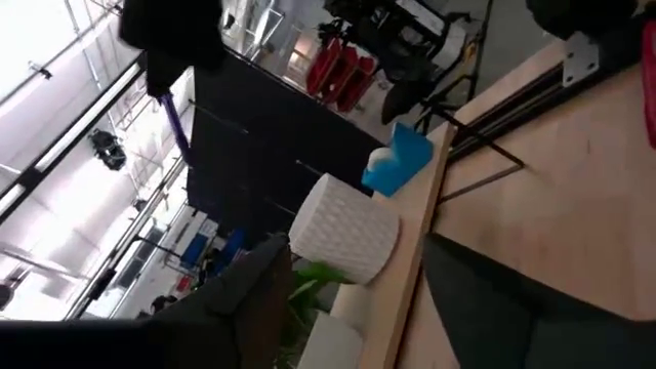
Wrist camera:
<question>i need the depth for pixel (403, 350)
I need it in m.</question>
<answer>Roughly 0.537 m from the viewpoint.</answer>
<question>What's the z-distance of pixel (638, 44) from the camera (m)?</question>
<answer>Roughly 0.396 m.</answer>
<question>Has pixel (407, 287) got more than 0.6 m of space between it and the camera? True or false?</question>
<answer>False</answer>
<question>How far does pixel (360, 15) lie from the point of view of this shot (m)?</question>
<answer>It's about 2.812 m away.</answer>
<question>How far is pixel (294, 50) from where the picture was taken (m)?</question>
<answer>4.125 m or so.</answer>
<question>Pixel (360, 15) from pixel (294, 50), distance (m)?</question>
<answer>The distance is about 1.507 m.</answer>
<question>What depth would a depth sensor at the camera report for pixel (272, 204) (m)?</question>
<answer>2.520 m or so.</answer>
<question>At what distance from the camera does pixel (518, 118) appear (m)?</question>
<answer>The camera is 0.553 m from pixel (518, 118).</answer>
